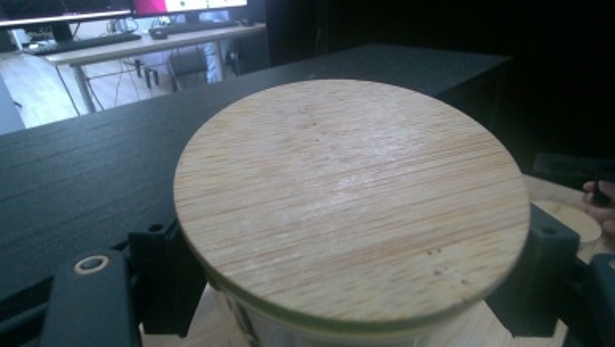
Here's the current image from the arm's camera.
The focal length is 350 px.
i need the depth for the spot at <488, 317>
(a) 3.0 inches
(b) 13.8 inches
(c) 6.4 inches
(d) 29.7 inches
(b) 13.8 inches
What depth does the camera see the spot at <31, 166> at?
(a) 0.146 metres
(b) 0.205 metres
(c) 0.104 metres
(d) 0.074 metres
(b) 0.205 metres
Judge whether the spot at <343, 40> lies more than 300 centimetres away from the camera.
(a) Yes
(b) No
(b) No
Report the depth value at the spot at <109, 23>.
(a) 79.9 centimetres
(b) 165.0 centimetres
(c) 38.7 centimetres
(b) 165.0 centimetres
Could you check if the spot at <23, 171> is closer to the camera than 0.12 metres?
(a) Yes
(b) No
(b) No
